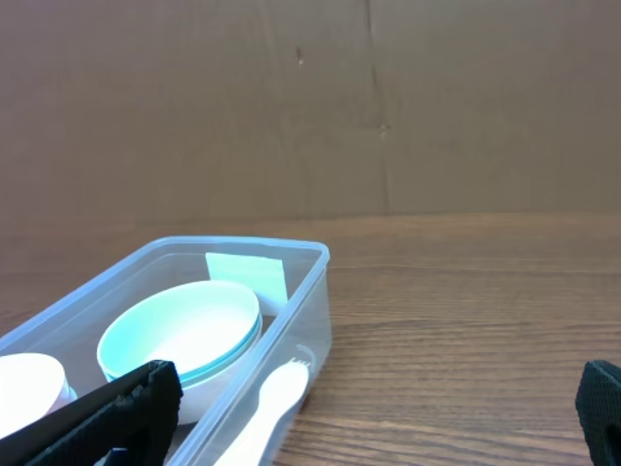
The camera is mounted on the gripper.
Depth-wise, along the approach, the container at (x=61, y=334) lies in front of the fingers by 6.8 in.
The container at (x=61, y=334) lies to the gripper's left.
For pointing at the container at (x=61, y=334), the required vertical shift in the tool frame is down.
